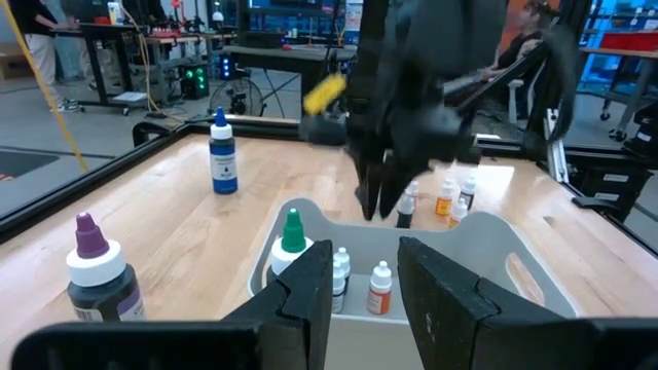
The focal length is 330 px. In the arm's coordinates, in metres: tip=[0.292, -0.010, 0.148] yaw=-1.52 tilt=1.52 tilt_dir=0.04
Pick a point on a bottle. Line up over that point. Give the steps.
Bottle: at (222, 142)
Where the gripper would land: below the picture
Gap right in the picture ≈ -0.149 m
Gap up in the picture ≈ 0.327 m
Picture right, in the arm's axes = (cos(yaw), sin(yaw)) = (cos(-1.52), sin(-1.52)) = (0.051, -0.999)
Picture up, in the arm's axes = (-sin(yaw), cos(yaw)) = (0.999, 0.051)
Move = gap right × picture right + gap up × picture up = -0.149 × (0.051, -0.999) + 0.327 × (0.999, 0.051) = (0.319, 0.166) m
Goal = tip + move = (0.292, -0.010) + (0.319, 0.166) = (0.611, 0.156) m
Distance to move = √(0.319² + 0.166²) = 0.360 m
Lined up before the move (within 0.02 m)? 0.360 ≥ 0.02, so no
